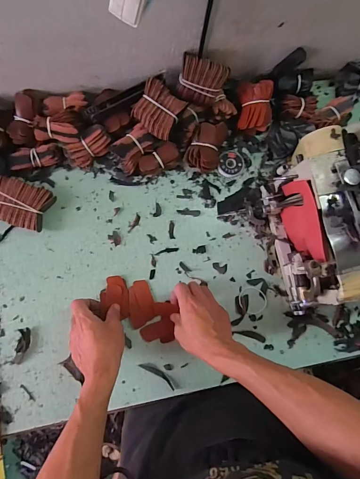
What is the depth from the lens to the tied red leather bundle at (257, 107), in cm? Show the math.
Opposite edges: (256, 82), (254, 133)
Actual size across the view ≈ 9.5 cm
Apparent size = sqrt((256 - 254)^2 + (133 - 82)^2) = 51 px
Focal length ≈ 310 px
Distance from the camera = focal length * actual size / apparent size = 310 * 9.5 / 51 = 57.7 cm
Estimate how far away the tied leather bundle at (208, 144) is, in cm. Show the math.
Opposite edges: (221, 121), (203, 172)
Actual size across the view ≈ 10.0 cm
Apparent size = sqrt((221 - 203)^2 + (172 - 121)^2) = 54 px
Distance from the camera = focal length * actual size / apparent size = 310 * 10.0 / 54 = 57.4 cm
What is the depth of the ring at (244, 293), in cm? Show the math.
Opposite edges: (252, 286), (252, 315)
Actual size across the view ≈ 5.3 cm
Apparent size = 315 - 286 = 29 px
Distance from the camera = focal length * actual size / apparent size = 310 * 5.3 / 29 = 56.7 cm
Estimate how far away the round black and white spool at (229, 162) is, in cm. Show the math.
Opposite edges: (230, 150), (230, 178)
Actual size across the view ≈ 5.3 cm
Apparent size = 178 - 150 = 28 px
Distance from the camera = focal length * actual size / apparent size = 310 * 5.3 / 28 = 58.7 cm
